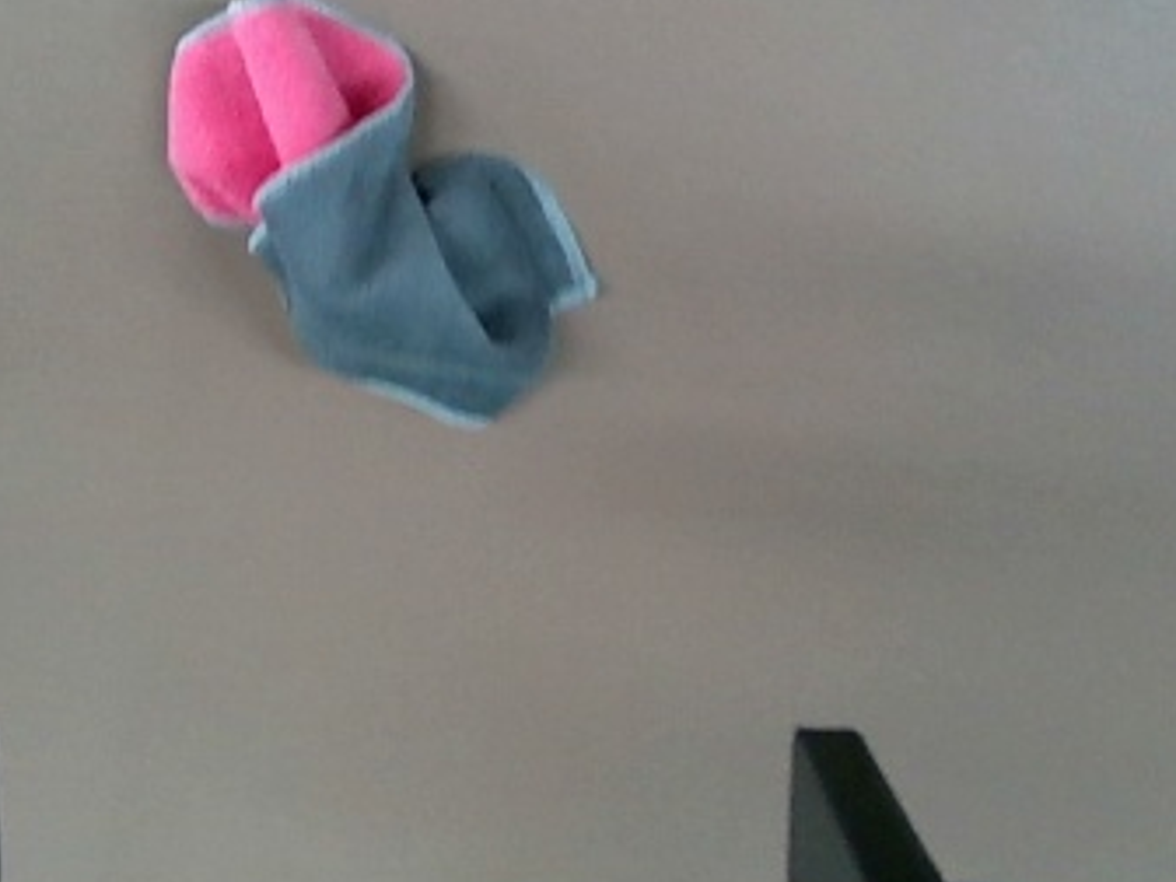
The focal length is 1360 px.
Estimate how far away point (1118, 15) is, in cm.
52.0
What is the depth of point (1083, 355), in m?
0.55
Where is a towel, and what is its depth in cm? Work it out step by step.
Location: (428, 281)
Endpoints: (183, 37), (540, 377)
Size in the image = √((540 − 183)² + (377 − 37)²) = 493 px
Real size ≈ 18.7 cm
Distance = focal length × real size / size in the image = 1360 × 18.7 / 493 = 51.6 cm
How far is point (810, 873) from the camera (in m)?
0.14
